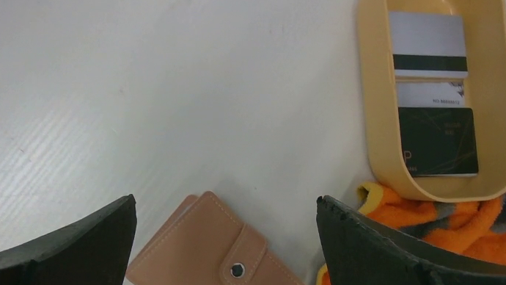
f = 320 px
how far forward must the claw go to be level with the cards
93 millimetres.

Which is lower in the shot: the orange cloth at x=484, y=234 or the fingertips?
The orange cloth at x=484, y=234.

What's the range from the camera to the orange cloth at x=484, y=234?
220 millimetres.

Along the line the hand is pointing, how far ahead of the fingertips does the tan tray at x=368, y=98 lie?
114 millimetres.

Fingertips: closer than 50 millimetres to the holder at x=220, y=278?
No.

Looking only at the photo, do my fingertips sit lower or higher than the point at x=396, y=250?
Higher.

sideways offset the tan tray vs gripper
Right by 110 millimetres.

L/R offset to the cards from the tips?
Right by 170 millimetres.

